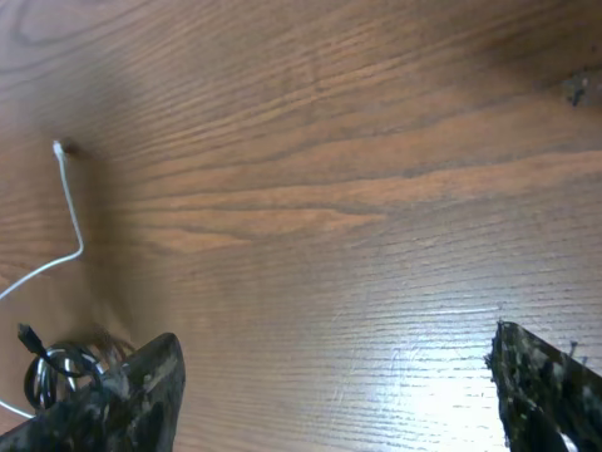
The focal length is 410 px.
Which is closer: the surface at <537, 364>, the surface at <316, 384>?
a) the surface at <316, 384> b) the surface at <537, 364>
b
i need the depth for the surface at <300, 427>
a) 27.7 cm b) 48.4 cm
a
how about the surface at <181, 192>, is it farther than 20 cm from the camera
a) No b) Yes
b
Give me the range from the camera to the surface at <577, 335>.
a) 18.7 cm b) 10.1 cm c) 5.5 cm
a
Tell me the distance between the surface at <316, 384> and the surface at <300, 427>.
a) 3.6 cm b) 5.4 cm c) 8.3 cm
a
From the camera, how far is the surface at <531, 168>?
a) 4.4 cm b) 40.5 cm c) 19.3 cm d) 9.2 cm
c
